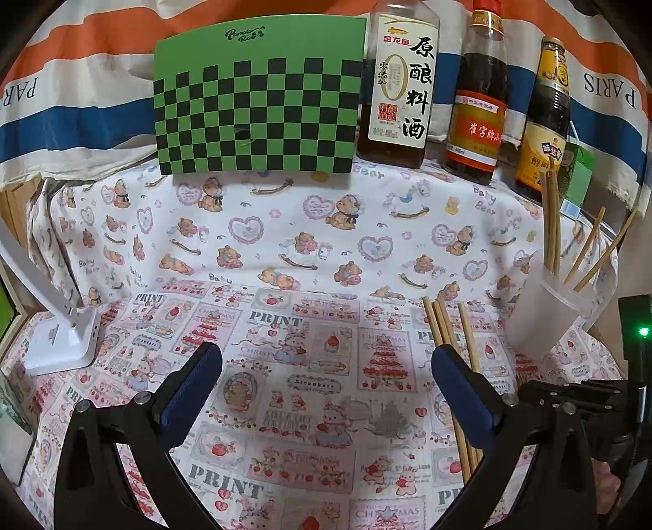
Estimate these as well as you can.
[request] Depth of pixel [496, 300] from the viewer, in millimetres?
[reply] Around 293 millimetres
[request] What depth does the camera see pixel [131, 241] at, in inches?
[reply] Around 9.8 inches
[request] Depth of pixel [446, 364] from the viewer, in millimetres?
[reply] Around 90 millimetres
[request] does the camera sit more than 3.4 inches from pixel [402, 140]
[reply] Yep
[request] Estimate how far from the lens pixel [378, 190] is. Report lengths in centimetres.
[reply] Around 21.7 centimetres
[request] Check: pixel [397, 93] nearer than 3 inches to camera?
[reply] Nope
